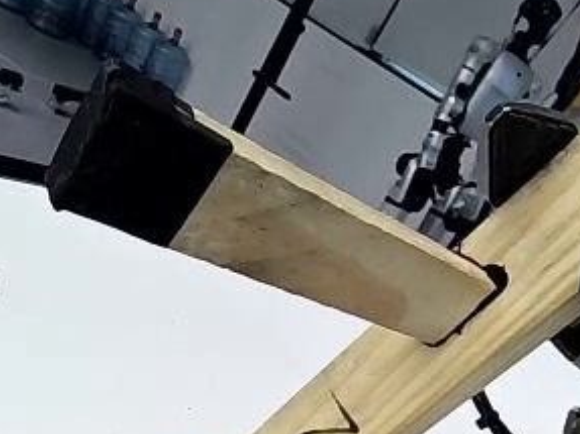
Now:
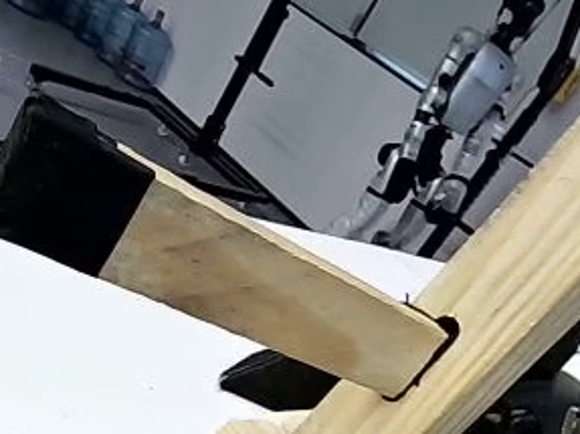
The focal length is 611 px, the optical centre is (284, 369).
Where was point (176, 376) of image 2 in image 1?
[212, 396]
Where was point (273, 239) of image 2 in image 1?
moved
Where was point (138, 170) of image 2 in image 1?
moved
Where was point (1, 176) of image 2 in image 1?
moved
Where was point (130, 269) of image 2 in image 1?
moved
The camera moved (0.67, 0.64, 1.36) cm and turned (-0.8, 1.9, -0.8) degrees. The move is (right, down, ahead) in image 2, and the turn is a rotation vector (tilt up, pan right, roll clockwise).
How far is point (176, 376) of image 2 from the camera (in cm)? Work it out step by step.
In image 1: (212, 396)
Lens distortion: small
Corrected for the turn = (212, 396) rotated by (0.8, -1.9, 0.8) degrees = (191, 386)
Shift in x = 191 − 176 = 15 px
Pixels from centre = 191 − 284 = -93 px
Depth = (focal length × move right − pixels from centre × move ahead) / shift = (611 × 0.67 − (-93) × 1.36) / 15 = (409.37 − (-126.48)) / 15 = 535.85 / 15 = 35.7 cm
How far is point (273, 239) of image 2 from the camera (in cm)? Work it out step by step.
In image 1: it moved, so can't triangulate
Estimated depth ≈ 14.7 cm
